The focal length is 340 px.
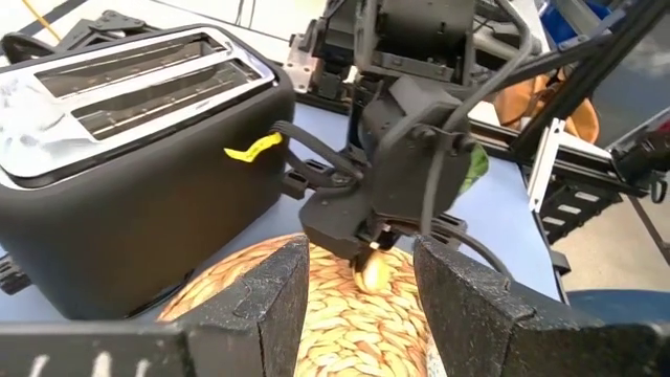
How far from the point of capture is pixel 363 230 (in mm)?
255

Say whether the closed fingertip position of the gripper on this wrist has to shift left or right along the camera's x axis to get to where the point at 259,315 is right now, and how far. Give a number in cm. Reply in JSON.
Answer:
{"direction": "left", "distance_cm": 2.4}

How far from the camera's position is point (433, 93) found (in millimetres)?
193

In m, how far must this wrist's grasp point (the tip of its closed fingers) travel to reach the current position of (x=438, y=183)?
0.108

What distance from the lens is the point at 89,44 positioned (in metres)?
0.496

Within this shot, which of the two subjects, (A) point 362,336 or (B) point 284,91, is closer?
(B) point 284,91

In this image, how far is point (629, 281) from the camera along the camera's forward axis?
1.617m

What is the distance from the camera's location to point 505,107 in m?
1.154

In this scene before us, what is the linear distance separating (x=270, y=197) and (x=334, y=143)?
0.182 meters

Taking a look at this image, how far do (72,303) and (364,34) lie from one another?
0.932ft

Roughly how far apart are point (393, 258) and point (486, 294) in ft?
1.129

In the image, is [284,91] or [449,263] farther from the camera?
[284,91]

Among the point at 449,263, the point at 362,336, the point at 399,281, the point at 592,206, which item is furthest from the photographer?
the point at 592,206

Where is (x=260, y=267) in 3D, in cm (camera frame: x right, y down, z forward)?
(-1.8, 1.7, 7.8)

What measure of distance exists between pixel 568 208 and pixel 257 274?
754mm

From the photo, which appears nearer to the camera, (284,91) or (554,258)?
(284,91)

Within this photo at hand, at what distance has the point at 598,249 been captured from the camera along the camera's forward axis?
5.578 feet

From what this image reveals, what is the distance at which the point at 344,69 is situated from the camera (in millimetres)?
531

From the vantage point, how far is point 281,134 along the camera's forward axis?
0.295 meters

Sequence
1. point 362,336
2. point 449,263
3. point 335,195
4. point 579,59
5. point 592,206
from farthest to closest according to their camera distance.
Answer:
1. point 592,206
2. point 579,59
3. point 362,336
4. point 335,195
5. point 449,263

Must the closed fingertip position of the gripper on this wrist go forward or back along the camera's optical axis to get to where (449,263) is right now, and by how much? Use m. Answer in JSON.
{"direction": "back", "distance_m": 0.028}

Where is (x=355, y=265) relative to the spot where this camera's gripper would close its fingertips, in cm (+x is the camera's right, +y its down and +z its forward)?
(0.9, 6.0, 25.3)

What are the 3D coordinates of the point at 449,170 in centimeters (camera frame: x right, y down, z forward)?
(6.5, -1.3, 19.8)

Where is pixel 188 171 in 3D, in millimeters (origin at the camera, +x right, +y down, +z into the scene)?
(-107, -15, 242)

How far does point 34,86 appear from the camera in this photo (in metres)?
0.218

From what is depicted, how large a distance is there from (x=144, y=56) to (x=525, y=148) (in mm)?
571

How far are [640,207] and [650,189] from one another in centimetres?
186.2
